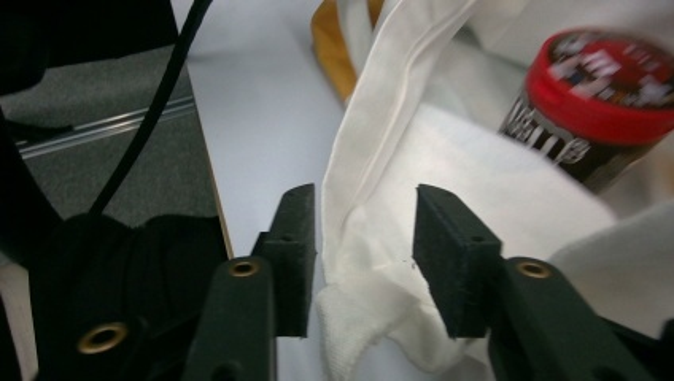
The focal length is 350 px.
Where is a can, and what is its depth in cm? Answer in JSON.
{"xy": [593, 111], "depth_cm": 14.0}
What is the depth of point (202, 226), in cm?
32.7
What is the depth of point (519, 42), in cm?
23.5
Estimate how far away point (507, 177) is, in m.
0.16
